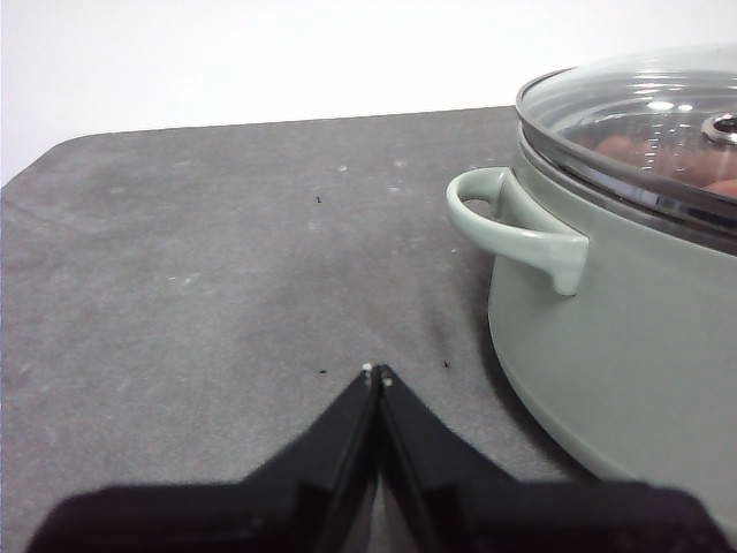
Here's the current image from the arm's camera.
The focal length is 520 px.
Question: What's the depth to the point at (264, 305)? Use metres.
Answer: 0.367

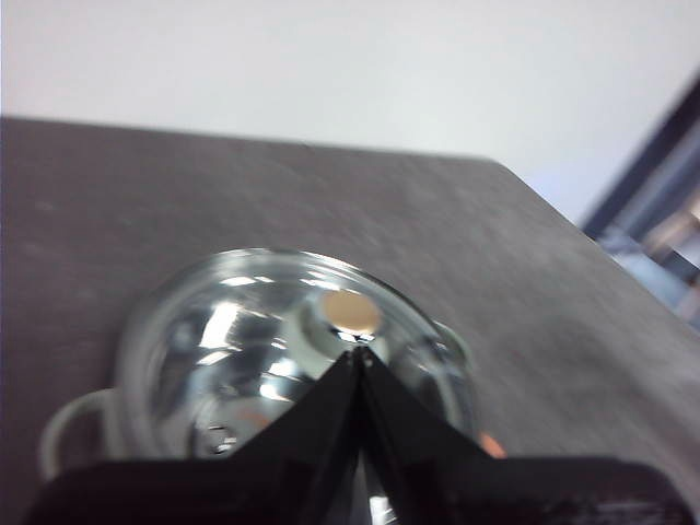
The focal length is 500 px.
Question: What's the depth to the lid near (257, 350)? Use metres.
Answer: 0.370

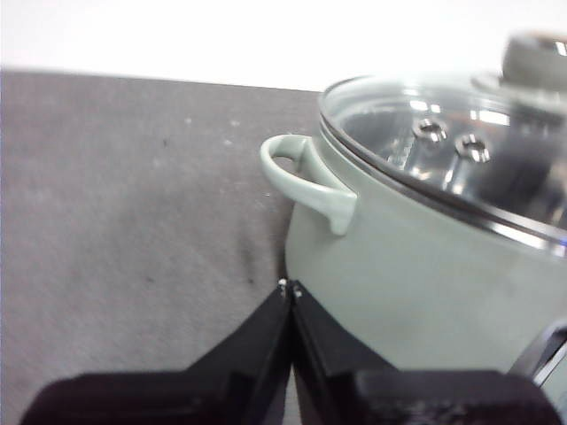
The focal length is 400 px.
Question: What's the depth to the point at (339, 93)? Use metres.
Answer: 0.271

